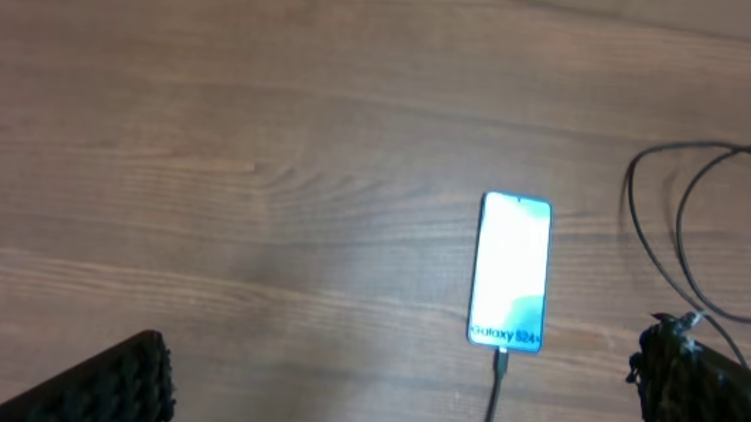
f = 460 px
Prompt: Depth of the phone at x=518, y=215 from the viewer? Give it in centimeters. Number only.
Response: 49.1

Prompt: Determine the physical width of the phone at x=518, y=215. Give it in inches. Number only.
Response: 2.9

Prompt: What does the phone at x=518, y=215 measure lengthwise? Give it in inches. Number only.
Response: 6.2

